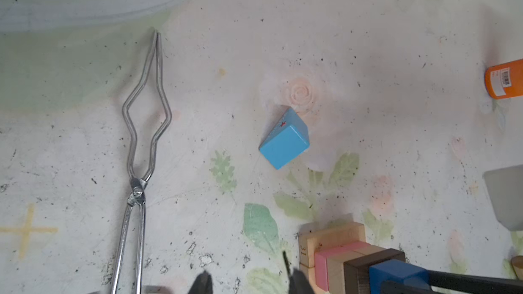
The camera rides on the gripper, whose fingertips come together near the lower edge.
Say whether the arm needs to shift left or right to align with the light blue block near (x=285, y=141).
Right
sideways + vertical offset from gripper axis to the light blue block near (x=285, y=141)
Right: 3.3 centimetres; down: 3.9 centimetres
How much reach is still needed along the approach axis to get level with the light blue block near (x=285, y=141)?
16.5 centimetres
